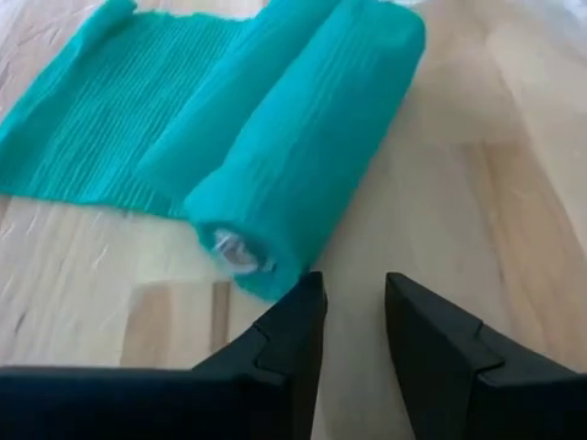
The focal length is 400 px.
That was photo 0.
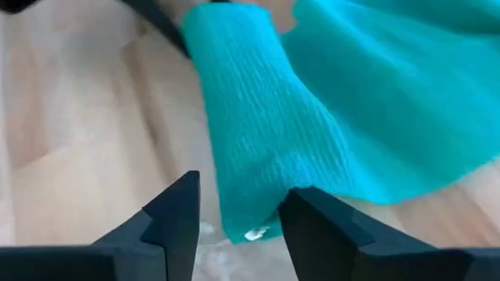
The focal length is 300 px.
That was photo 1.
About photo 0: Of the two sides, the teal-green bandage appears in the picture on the left.
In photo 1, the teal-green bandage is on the right.
